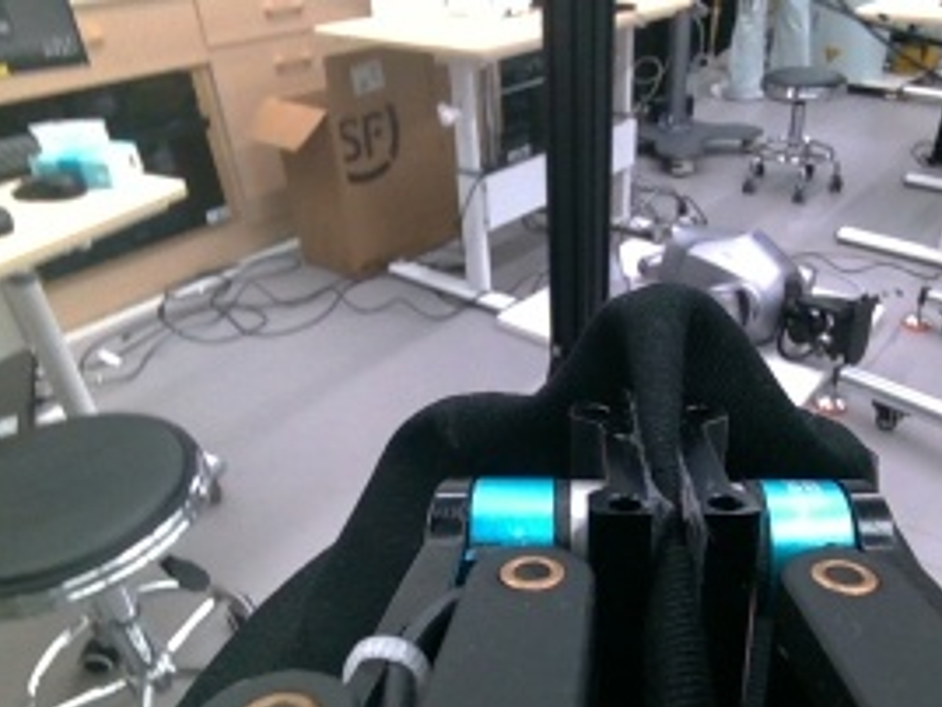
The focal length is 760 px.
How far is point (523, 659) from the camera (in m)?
0.06
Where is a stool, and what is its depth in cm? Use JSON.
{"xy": [64, 505], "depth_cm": 83.8}
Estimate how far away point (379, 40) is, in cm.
180.8
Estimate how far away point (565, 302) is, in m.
1.34
